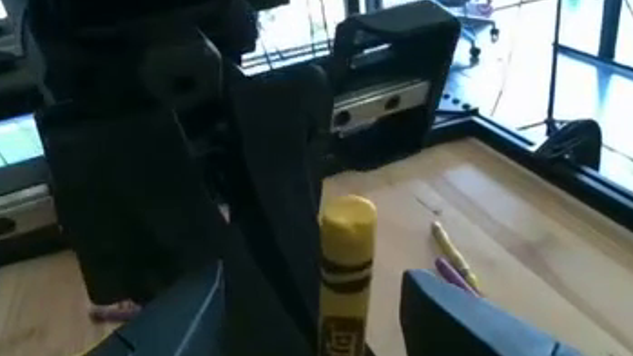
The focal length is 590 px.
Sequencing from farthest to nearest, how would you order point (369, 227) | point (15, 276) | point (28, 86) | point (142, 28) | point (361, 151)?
point (28, 86) > point (15, 276) > point (361, 151) > point (142, 28) > point (369, 227)

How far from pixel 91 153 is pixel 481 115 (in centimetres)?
58.5

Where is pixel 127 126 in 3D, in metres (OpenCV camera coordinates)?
(-0.044, -0.012, 0.133)

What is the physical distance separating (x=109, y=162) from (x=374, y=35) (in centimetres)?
8.4

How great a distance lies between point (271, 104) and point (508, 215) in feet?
1.335

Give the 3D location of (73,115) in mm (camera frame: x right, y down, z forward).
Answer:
(-61, -16, 142)

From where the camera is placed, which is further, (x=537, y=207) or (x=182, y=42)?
(x=537, y=207)

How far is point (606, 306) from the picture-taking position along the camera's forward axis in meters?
0.406

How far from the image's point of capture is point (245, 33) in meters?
0.172

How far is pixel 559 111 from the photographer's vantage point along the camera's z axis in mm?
2759

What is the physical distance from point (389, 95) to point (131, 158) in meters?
0.090

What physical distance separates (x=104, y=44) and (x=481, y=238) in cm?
39.7

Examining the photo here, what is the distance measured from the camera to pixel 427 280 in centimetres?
10.0

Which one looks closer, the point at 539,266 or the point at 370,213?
the point at 370,213

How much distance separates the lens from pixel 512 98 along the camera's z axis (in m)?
2.891

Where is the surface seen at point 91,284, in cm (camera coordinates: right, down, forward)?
(-5.9, 2.8, 14.8)

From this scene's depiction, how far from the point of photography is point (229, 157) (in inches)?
6.01

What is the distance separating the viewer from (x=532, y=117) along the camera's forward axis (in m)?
2.680

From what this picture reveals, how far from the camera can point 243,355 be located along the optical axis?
124 millimetres

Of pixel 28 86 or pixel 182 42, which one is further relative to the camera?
pixel 28 86

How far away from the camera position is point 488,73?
3.200 meters

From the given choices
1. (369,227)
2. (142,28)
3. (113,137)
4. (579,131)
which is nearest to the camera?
(369,227)
